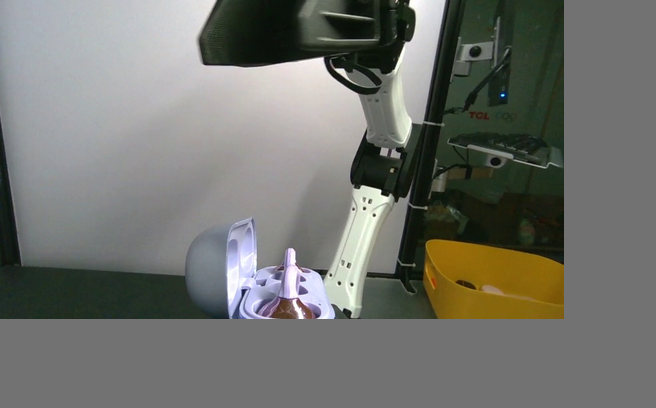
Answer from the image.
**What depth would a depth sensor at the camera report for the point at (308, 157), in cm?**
70.3 cm

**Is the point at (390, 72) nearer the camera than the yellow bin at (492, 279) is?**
yes

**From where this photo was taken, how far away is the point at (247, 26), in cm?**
14.6 cm

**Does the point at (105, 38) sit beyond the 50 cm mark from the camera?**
yes

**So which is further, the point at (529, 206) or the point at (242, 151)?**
the point at (529, 206)

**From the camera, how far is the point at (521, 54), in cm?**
227.9 cm

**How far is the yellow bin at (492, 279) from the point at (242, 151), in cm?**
70.5 cm

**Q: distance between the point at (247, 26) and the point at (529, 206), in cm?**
345.5 cm

